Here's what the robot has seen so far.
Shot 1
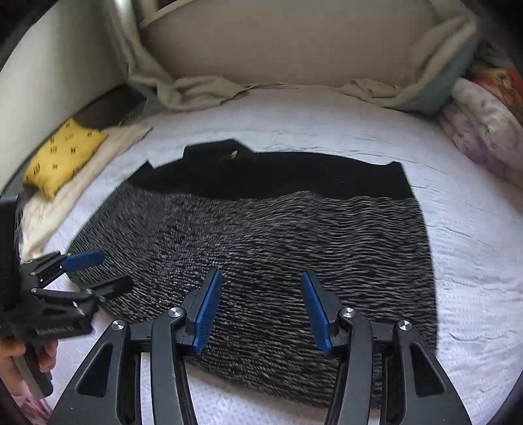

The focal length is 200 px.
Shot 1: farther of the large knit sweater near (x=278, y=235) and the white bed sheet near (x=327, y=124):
white bed sheet
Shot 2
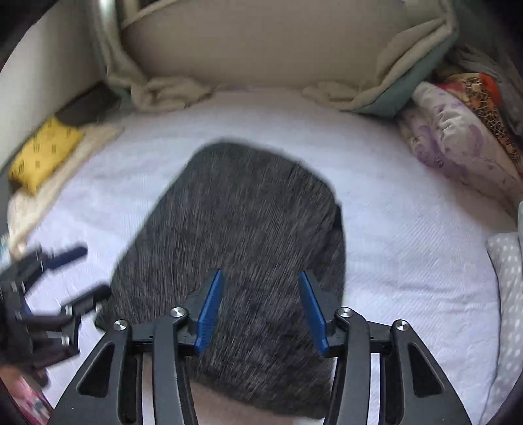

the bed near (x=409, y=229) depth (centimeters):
26
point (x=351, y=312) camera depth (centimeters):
7
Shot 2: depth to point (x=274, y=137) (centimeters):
44
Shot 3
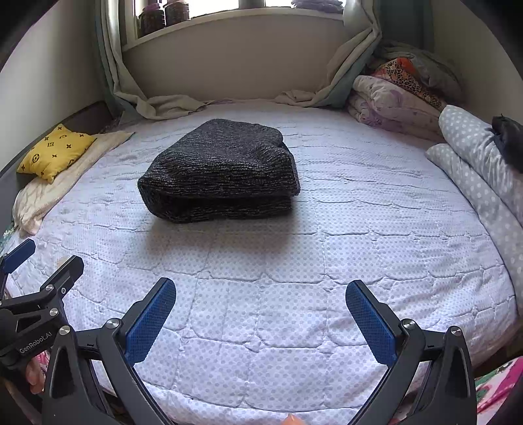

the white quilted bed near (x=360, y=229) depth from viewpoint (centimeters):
26
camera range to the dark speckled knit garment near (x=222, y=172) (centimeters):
25
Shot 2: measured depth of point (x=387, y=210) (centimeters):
29
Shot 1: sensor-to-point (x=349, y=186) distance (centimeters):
23
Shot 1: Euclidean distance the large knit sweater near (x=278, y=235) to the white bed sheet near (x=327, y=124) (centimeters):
33
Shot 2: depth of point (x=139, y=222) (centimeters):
31
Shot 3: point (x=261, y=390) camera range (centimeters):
13
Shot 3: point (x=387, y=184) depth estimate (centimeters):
34
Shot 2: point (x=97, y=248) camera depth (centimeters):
28
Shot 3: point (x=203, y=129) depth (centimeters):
40
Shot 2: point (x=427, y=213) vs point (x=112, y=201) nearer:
point (x=427, y=213)
